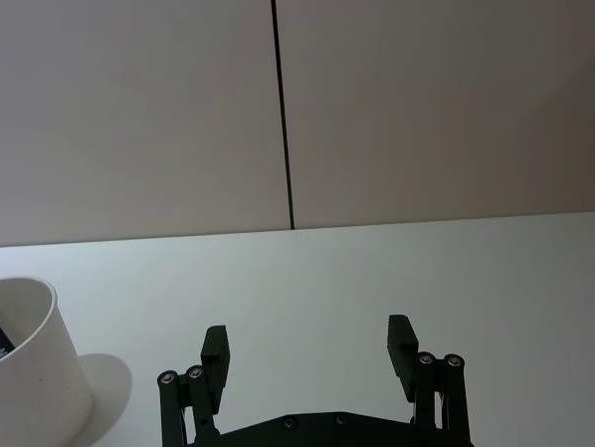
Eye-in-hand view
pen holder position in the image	(22, 369)
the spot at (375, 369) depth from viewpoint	33.9 centimetres.
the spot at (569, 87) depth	39.0 centimetres.
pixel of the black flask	Not in frame.
